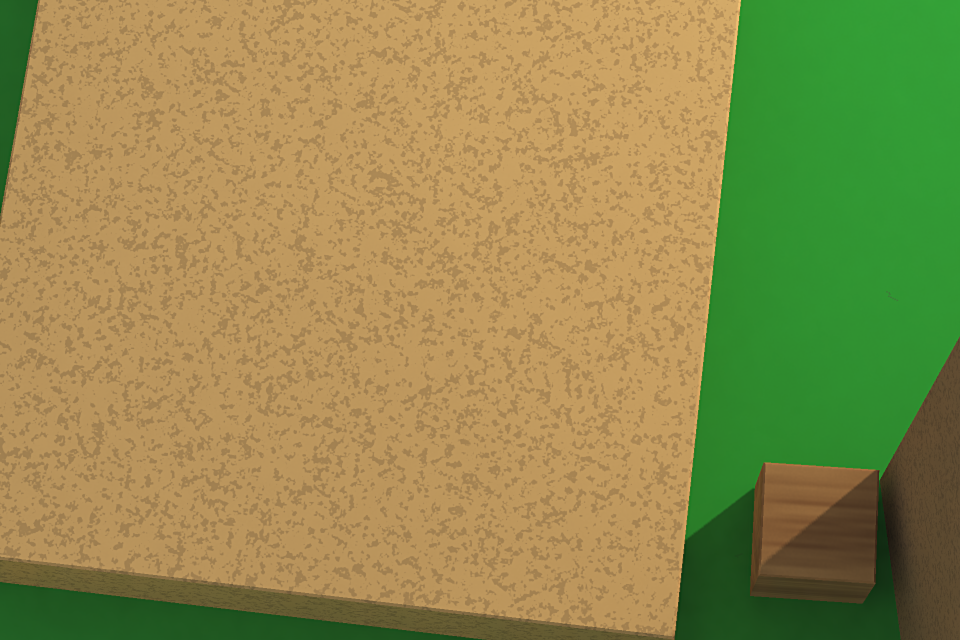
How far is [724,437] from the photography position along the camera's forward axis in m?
0.900

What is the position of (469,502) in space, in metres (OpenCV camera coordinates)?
(-0.003, 0.055, 0.851)

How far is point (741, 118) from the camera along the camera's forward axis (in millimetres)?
929

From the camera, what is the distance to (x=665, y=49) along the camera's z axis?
89.0 cm

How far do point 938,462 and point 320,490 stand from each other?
19.0 cm

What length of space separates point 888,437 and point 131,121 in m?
0.261

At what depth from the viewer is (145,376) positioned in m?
0.863

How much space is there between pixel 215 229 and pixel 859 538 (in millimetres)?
220

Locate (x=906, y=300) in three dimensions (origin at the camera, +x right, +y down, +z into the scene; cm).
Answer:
(13.8, -0.6, 91.1)

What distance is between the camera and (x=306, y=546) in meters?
0.848

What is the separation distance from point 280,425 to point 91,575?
73mm

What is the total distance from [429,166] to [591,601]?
0.146 m

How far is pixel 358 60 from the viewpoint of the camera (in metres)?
0.890

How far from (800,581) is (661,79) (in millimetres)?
164

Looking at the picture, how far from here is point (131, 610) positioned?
88.7 cm

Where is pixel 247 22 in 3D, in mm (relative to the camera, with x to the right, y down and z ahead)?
(-74, -95, 895)

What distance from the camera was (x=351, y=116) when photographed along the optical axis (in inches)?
34.86

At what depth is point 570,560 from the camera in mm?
846
